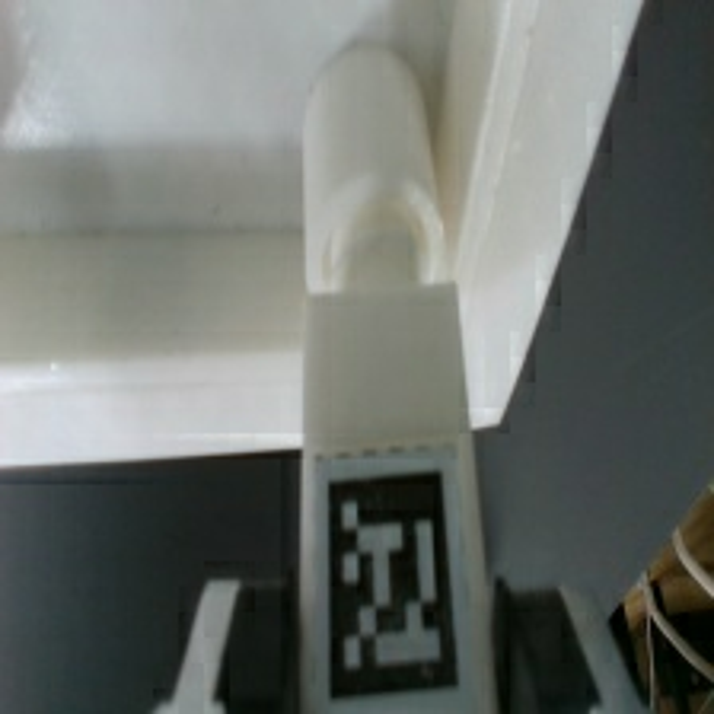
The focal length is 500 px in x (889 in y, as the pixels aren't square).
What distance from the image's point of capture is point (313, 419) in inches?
3.17

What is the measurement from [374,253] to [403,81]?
0.028 meters

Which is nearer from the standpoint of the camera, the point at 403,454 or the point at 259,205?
the point at 403,454

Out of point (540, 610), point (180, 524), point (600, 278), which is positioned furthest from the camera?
point (180, 524)

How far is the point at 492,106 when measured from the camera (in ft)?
0.331

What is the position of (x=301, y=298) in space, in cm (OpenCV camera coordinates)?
(-1.7, -0.8, 13.8)

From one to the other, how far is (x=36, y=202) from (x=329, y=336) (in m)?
0.096

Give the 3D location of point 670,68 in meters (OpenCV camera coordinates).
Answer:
(0.084, -0.043, 0.137)

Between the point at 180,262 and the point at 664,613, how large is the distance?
2.513 meters

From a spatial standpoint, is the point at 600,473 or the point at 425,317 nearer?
the point at 425,317

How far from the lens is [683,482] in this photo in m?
0.260

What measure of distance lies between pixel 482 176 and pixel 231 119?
0.205ft

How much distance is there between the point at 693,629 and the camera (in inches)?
83.21

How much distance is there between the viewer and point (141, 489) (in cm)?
21.1

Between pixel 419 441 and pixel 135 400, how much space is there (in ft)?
0.294

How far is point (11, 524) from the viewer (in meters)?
0.214

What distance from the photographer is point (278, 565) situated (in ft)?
0.846

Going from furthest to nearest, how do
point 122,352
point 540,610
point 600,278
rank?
point 600,278 > point 122,352 > point 540,610

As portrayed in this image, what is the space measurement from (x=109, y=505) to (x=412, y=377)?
179mm

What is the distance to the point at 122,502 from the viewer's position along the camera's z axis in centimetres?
21.4

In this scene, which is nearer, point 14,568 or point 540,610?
point 540,610

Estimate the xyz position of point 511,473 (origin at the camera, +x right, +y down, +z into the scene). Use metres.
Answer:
(0.070, 0.032, 0.236)

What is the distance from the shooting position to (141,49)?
11.6cm
